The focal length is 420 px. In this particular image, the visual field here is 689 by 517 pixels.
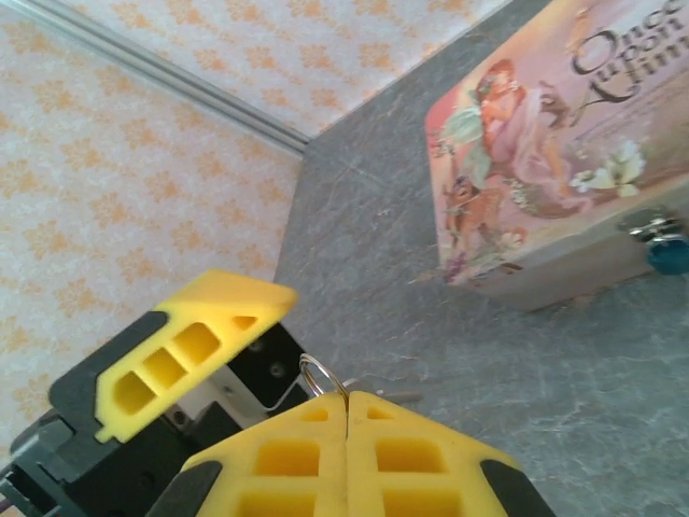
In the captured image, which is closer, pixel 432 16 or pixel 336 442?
pixel 336 442

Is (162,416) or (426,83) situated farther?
(426,83)

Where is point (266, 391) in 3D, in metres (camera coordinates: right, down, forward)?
(-0.042, 0.069, 0.213)

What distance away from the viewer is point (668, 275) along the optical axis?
0.842ft

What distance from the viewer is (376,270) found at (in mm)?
508

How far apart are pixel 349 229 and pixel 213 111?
1.290 feet

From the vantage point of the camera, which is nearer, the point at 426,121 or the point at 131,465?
the point at 131,465

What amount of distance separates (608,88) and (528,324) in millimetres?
172

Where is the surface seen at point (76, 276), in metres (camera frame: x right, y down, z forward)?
(-0.407, 0.032, 0.624)

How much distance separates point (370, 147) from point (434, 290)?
0.281m

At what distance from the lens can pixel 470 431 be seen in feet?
1.097

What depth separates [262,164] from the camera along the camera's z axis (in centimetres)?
82.9

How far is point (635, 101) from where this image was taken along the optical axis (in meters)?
0.220

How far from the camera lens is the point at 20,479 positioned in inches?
4.88

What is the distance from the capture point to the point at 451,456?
0.066 metres

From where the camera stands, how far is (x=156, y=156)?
716 mm

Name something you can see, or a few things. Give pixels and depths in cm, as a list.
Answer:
- pink illustrated tin (538, 151): 26.1 cm
- tiny blue padlock (668, 255): 22.8 cm

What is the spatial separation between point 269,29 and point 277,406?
57.7cm
